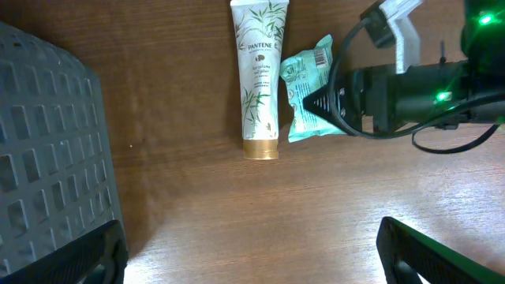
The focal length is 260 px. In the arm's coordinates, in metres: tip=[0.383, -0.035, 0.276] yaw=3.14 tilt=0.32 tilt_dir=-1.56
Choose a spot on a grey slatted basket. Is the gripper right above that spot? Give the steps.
Grey slatted basket: at (58, 192)
Where the gripper would land: (253, 143)
Offset right in the picture ≈ -0.186 m
Offset up in the picture ≈ -0.035 m
Picture right, in the arm's axes = (cos(yaw), sin(yaw)) = (cos(3.14), sin(3.14)) = (-1.000, 0.002)
Picture up, in the arm's axes = (-sin(yaw), cos(yaw)) = (-0.002, -1.000)
Move = offset right × picture right + offset up × picture up = -0.186 × (-1.000, 0.002) + (-0.035) × (-0.002, -1.000) = (0.186, 0.035) m
New position = tip + move = (0.383, -0.035) + (0.186, 0.035) = (0.569, 0.000) m
Length of the move = √(0.186² + 0.035²) = 0.189 m
Lined up (within 0.02 m)? 0.189 ≥ 0.02, so no
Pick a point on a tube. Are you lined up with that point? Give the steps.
Tube: at (258, 14)
Where the gripper would land: (253, 143)
Offset right in the picture ≈ 0.005 m
Offset up in the picture ≈ 0.166 m
Picture right, in the arm's axes = (cos(yaw), sin(yaw)) = (cos(3.14), sin(3.14)) = (-1.000, 0.002)
Picture up, in the arm's axes = (-sin(yaw), cos(yaw)) = (-0.002, -1.000)
Move = offset right × picture right + offset up × picture up = 0.005 × (-1.000, 0.002) + 0.166 × (-0.002, -1.000) = (-0.005, -0.166) m
New position = tip + move = (0.383, -0.035) + (-0.005, -0.166) = (0.378, -0.201) m
Length of the move = √((-0.005)² + (-0.166)²) = 0.166 m
Lined up (within 0.02 m)? 0.166 ≥ 0.02, so no
